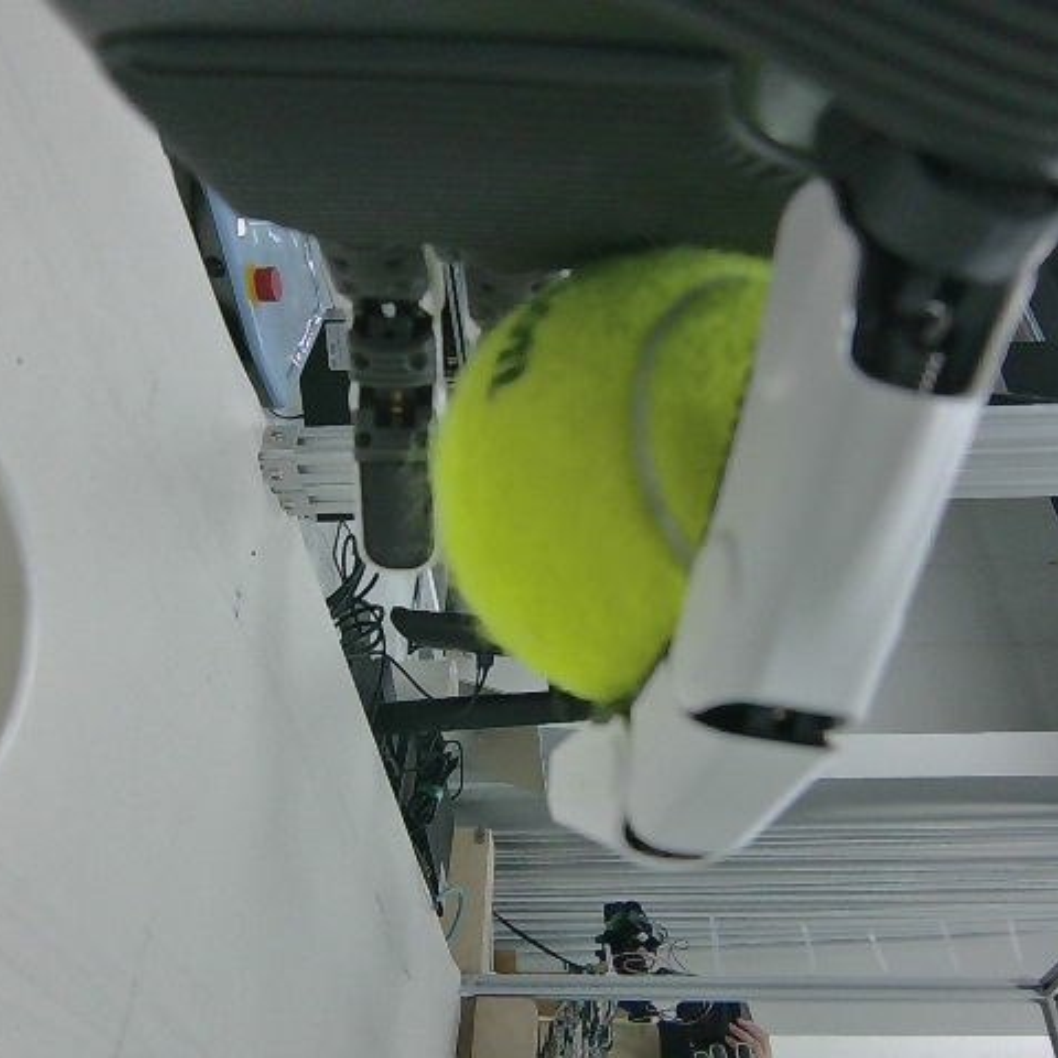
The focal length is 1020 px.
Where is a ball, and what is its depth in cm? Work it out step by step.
Location: (602, 477)
Endpoints: (515, 656), (642, 255)
Apparent span = √((642 − 515)² + (656 − 255)²) = 421 px
Real span ≈ 4.5 cm
Distance = focal length × real span / apparent span = 1020 × 4.5 / 421 = 10.9 cm
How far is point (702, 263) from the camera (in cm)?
10.1
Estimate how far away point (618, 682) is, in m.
0.109
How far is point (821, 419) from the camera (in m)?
0.077
